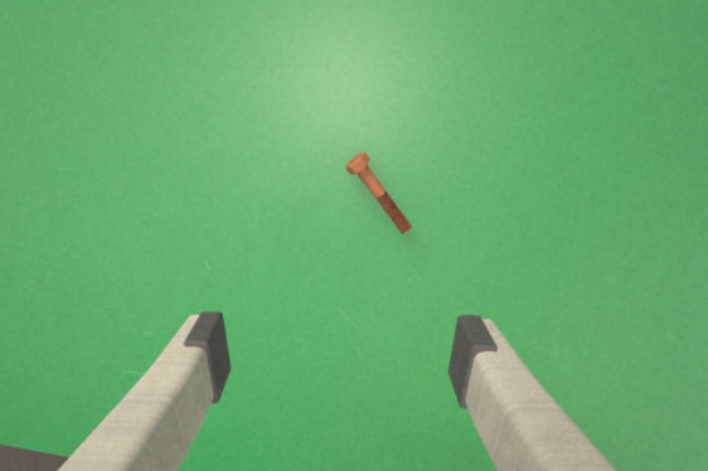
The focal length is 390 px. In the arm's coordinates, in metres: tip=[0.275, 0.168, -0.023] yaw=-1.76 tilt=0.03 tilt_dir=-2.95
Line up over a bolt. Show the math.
Bolt: pixel (377, 190)
Spot straight below the gripper: (338, 258)
Error right in the image ≈ 0.013 m
Error up in the image ≈ 0.031 m
Image right, in the arm's axes = (cos(yaw), sin(yaw)) = (cos(-1.76), sin(-1.76)) = (-0.188, -0.982)
Image up, in the arm's axes = (-sin(yaw), cos(yaw)) = (0.982, -0.188)
Move = error right × image right + error up × image up = 0.013 × (-0.188, -0.982) + 0.031 × (0.982, -0.188) = (0.028, -0.019) m
New position = tip + move = (0.275, 0.168) + (0.028, -0.019) = (0.303, 0.149) m
Distance to move = √(0.028² + (-0.019)²) = 0.034 m
Lined up before moving (within 0.02 m)? 0.034 ≥ 0.02, so no
